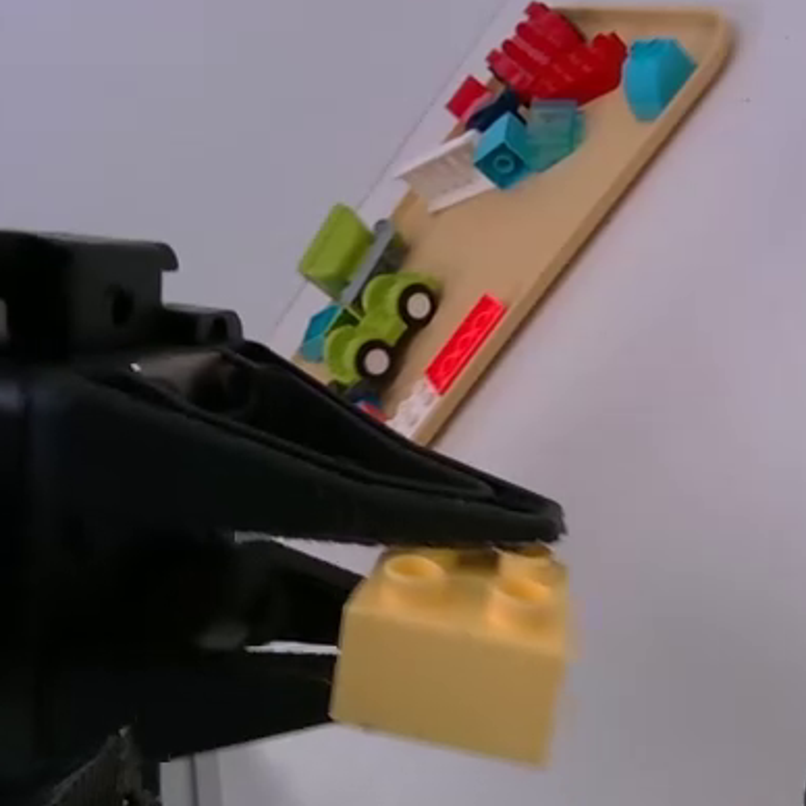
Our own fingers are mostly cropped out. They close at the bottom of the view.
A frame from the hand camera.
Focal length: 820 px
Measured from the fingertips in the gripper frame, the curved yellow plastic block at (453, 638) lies 0.1 inches to the left, 0.0 inches up and 0.9 inches forward.
